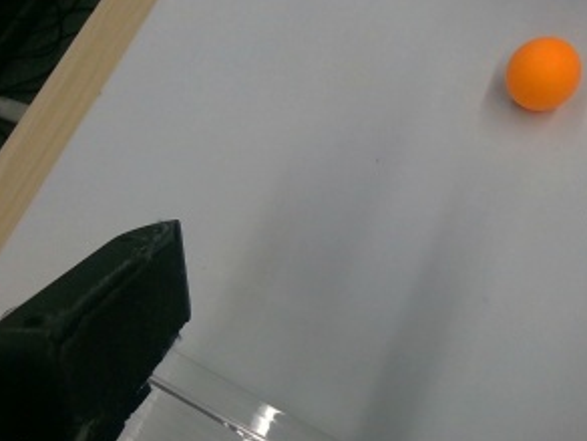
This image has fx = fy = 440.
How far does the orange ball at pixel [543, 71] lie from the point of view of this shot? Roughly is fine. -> 23 cm.
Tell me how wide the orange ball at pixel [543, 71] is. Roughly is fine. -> 4 cm.
